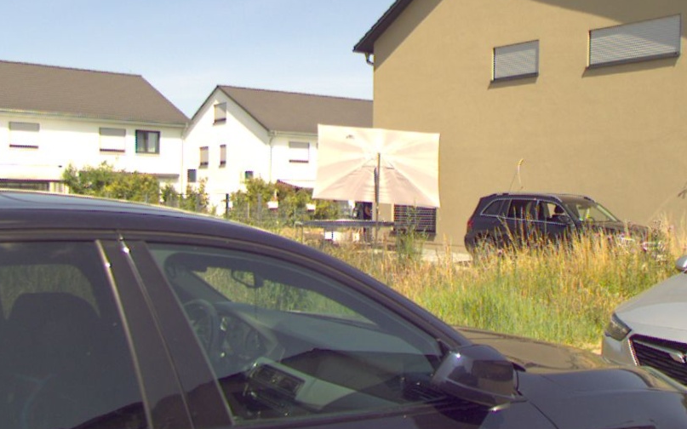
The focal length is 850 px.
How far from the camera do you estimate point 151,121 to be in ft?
156

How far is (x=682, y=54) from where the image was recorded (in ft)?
61.4

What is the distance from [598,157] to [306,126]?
118ft

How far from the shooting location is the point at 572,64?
66.2 ft

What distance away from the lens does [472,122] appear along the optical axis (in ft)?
74.7

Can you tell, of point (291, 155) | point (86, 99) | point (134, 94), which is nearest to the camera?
point (86, 99)

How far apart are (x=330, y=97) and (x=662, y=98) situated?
45.1 metres

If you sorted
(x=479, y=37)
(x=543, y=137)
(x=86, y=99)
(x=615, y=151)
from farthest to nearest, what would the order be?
(x=86, y=99) > (x=479, y=37) > (x=543, y=137) > (x=615, y=151)

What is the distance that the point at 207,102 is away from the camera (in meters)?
59.2

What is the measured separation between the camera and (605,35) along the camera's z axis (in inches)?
769

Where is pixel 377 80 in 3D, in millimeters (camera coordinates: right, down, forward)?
(1021, -3937, 25855)

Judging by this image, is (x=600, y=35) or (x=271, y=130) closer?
(x=600, y=35)

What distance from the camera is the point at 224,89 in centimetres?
5682

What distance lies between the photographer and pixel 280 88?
6040 centimetres

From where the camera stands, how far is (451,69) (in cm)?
2334

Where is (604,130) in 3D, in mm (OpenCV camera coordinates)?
(5976, -1852, 19515)

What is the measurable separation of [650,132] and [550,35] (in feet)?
12.0

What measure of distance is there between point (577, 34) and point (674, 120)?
3266 millimetres

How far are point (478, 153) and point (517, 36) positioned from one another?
3.11 m

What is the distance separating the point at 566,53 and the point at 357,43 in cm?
756

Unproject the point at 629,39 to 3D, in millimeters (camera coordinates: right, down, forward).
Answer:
(6385, -3764, 19070)

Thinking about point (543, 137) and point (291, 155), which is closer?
point (543, 137)

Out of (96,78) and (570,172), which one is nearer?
(570,172)
